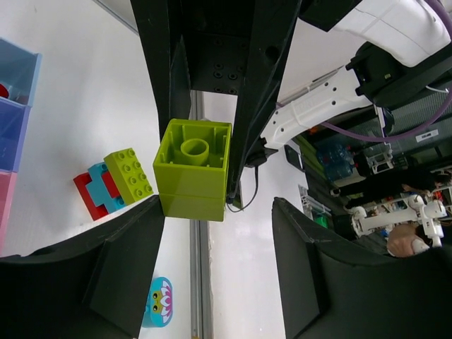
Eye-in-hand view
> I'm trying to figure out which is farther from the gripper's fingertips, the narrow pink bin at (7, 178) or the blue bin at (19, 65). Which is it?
blue bin
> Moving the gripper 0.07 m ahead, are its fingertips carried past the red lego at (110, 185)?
No
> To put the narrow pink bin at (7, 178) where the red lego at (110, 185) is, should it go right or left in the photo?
right
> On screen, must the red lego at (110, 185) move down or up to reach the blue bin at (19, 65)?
up
